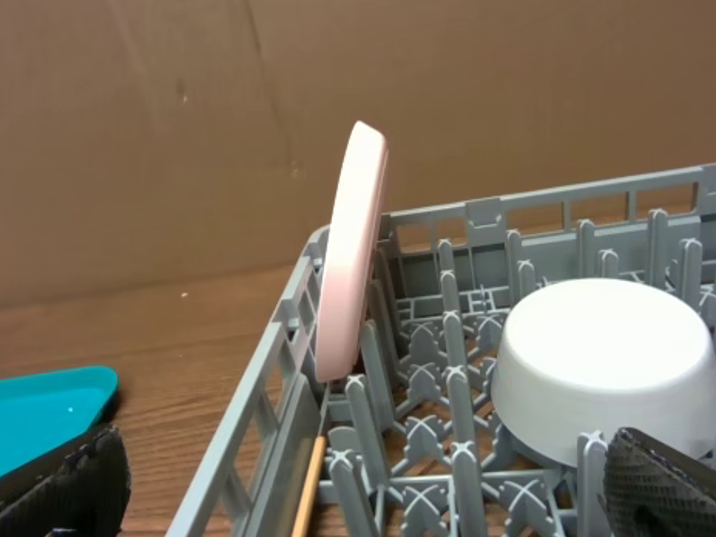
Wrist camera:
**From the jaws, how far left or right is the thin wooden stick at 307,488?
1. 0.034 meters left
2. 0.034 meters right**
1

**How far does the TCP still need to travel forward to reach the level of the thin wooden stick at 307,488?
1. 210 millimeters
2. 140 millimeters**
2

